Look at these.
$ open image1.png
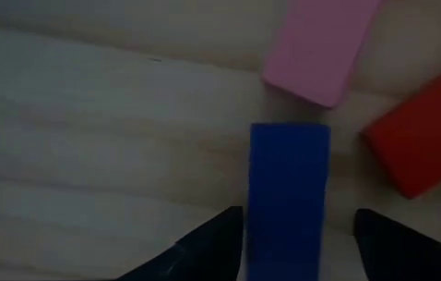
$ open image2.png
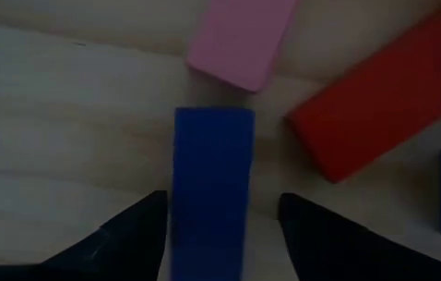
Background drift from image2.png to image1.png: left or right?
Right
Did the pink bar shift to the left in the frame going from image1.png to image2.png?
Yes
